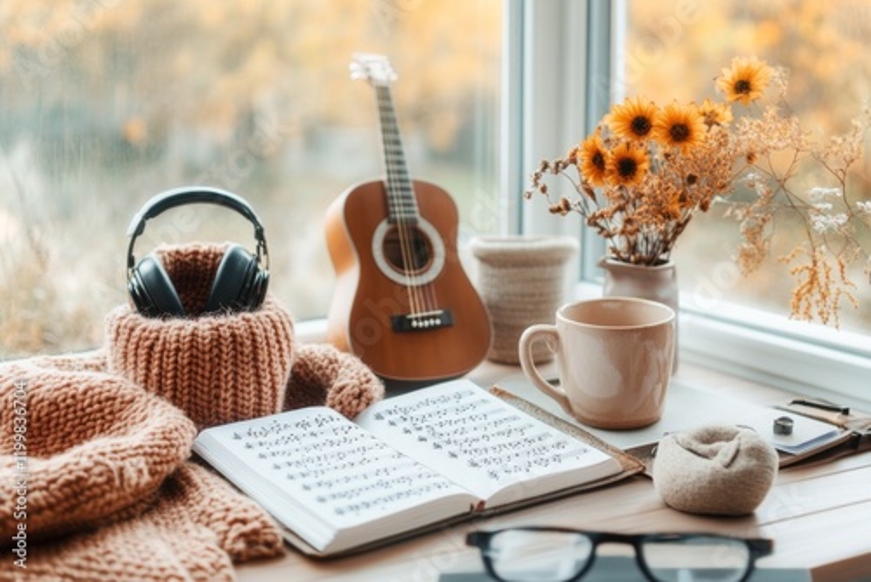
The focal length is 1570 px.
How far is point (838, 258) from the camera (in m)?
1.224
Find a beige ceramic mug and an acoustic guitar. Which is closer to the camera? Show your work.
Beige ceramic mug: at (607, 359), depth ≈ 112.4 cm
Acoustic guitar: at (399, 267), depth ≈ 130.2 cm
Comparison: 112.4 < 130.2
Answer: beige ceramic mug
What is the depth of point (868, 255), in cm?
121.8
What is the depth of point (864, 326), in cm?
124.3
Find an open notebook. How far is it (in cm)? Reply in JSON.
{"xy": [403, 464], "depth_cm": 104.8}
